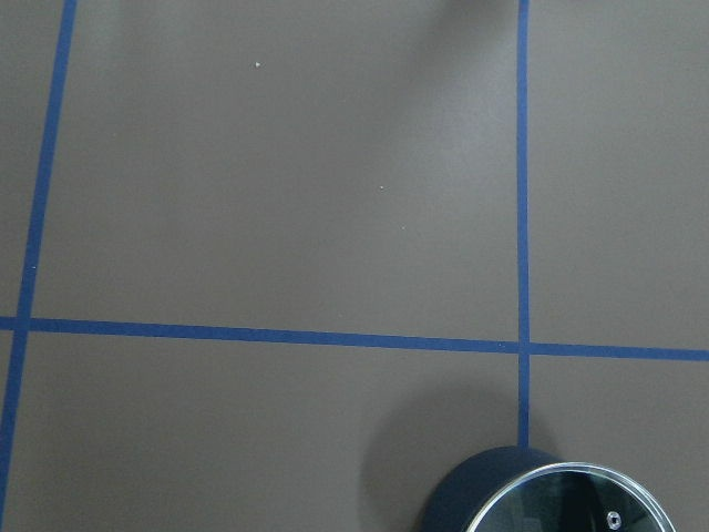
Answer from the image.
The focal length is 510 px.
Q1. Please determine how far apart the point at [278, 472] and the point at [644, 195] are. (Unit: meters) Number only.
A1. 0.413

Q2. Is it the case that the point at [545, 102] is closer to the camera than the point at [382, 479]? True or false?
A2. false

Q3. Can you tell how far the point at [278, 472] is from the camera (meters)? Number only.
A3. 0.401

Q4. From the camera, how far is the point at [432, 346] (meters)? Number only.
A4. 0.434

